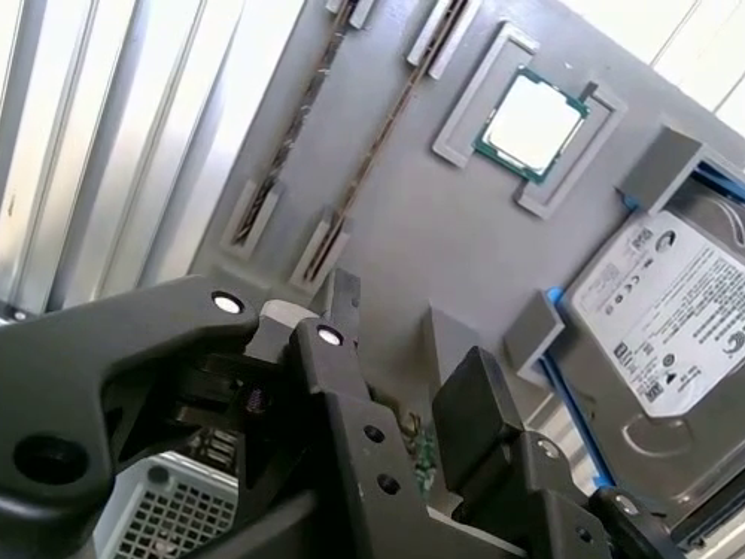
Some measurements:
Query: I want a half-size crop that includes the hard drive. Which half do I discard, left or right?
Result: left
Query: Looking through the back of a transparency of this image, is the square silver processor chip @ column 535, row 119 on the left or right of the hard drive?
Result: right
